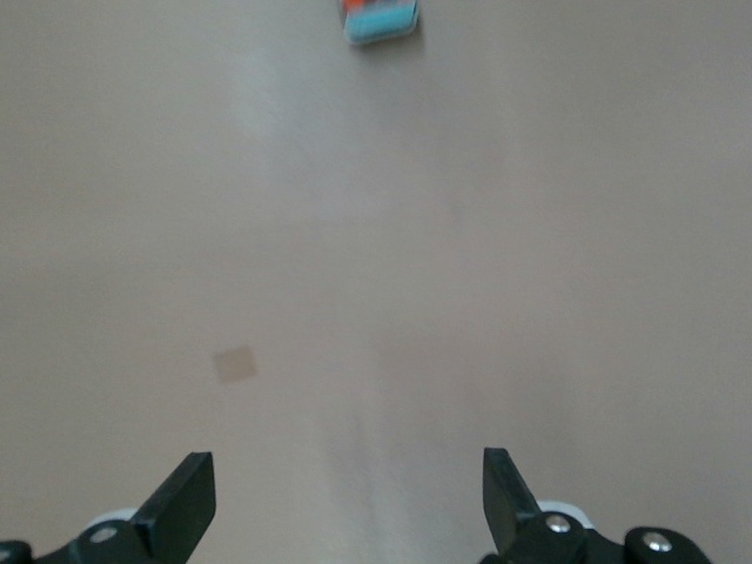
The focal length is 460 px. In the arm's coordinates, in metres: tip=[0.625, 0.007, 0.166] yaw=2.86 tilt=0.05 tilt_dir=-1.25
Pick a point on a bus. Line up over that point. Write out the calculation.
Bus: pixel (381, 20)
Where the gripper would land: (372, 359)
Error right in the image ≈ 0.010 m
Error up in the image ≈ 0.242 m
Image right, in the arm's axes = (cos(yaw), sin(yaw)) = (cos(2.86), sin(2.86)) = (-0.961, 0.278)
Image up, in the arm's axes = (-sin(yaw), cos(yaw)) = (-0.278, -0.961)
Move = error right * image right + error up * image up = 0.010 * (-0.961, 0.278) + 0.242 * (-0.278, -0.961) = (-0.077, -0.230) m
Goal = tip + move = (0.625, 0.007) + (-0.077, -0.230) = (0.548, -0.223) m
Distance to move = sqrt((-0.077)^2 + (-0.230)^2) = 0.243 m
Lined up to begin with (within 0.02 m)? 0.243 >= 0.02, so no
